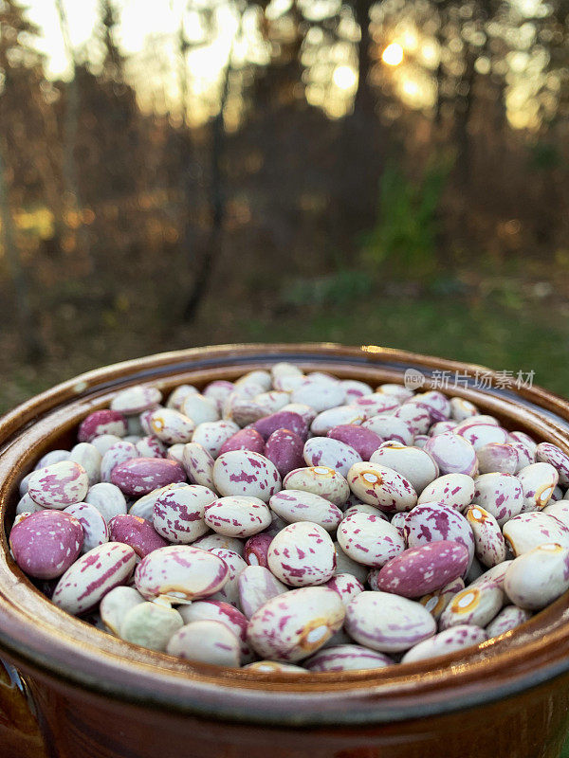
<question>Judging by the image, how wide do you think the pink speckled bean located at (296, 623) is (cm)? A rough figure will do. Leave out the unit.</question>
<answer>1</answer>
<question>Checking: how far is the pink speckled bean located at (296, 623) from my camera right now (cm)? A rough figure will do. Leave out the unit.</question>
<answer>12</answer>
